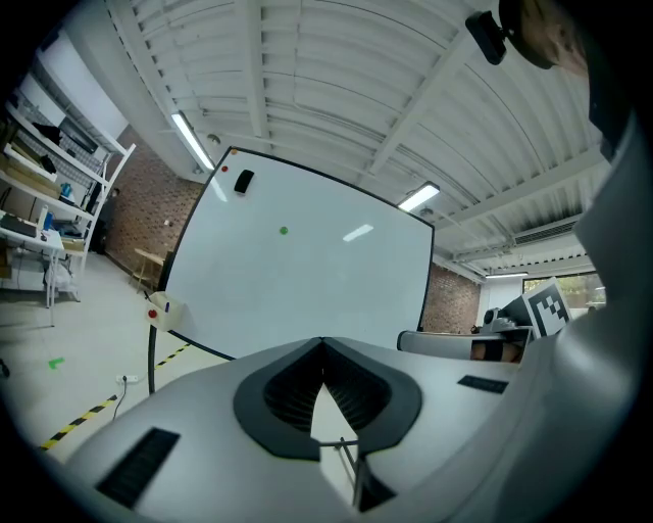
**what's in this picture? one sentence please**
a fisheye view from a grey gripper facing a big whiteboard in a workshop-like room with a white corrugated ceiling, brick walls and cluttered shelves on the left.

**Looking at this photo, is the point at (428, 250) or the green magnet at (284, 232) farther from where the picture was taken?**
the point at (428, 250)

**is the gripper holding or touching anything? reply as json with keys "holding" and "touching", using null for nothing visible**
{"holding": null, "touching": null}

